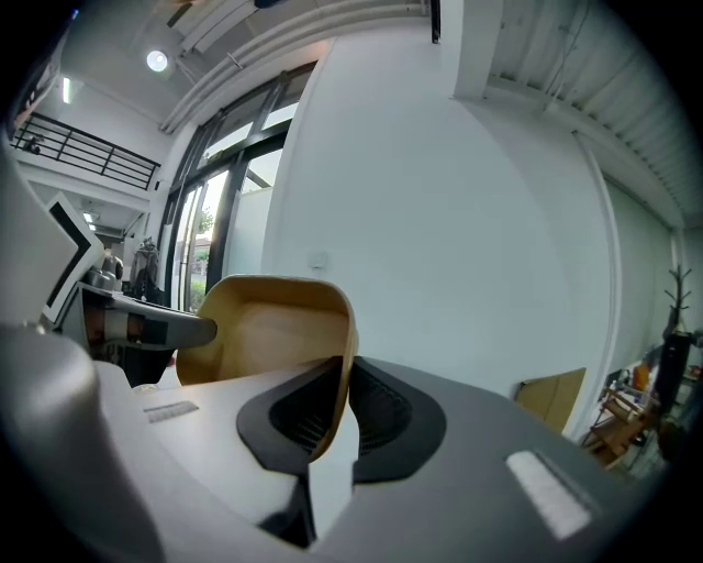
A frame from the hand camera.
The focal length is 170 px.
From the spot at (315,185), how far is the container @ (276,329)?
A) 74 in
B) 17 in
C) 35 in
D) 8 in
Answer: C)
Is it the spot at (365,130) or the container @ (276,329) that's farther from the camera?
A) the container @ (276,329)
B) the spot at (365,130)
Answer: B)
Is the spot at (282,287) nearer to the camera than the spot at (225,152), or the other way round?
A) the spot at (225,152)
B) the spot at (282,287)
Answer: B)
In terms of distance to the camera, which is greater: the spot at (478,197) or the spot at (241,344)?
A) the spot at (241,344)
B) the spot at (478,197)
Answer: B)
Depth reading at the spot at (335,329)? No need to be exact.
Answer: 5 in.
In this picture, how far from the camera is the spot at (315,185)?
A) 17 in
B) 33 in
Answer: B)
Please estimate how far the spot at (478,197) lies from the spot at (241,344).
A) 134 in
B) 71 in
C) 252 in
D) 38 in
Answer: D)
